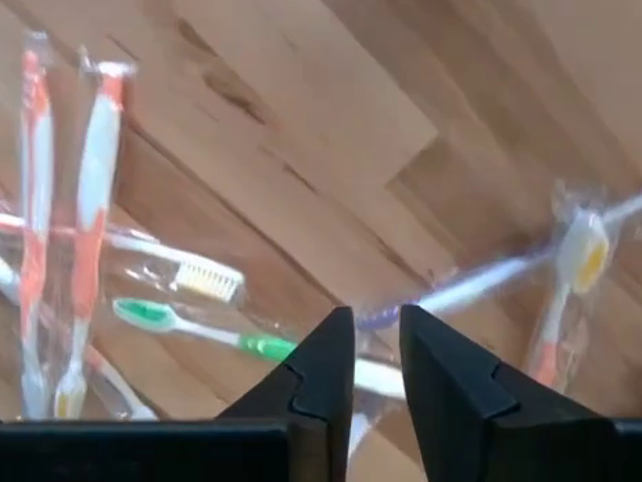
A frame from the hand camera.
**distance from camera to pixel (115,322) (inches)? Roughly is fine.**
~10 inches

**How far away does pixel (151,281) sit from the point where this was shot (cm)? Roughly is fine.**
~22 centimetres

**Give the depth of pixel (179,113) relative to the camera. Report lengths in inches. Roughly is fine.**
~8 inches

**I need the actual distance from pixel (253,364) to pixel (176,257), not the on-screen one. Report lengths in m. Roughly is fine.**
~0.07 metres

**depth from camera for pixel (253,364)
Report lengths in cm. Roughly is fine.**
~24 centimetres

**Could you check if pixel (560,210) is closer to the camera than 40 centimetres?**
Yes

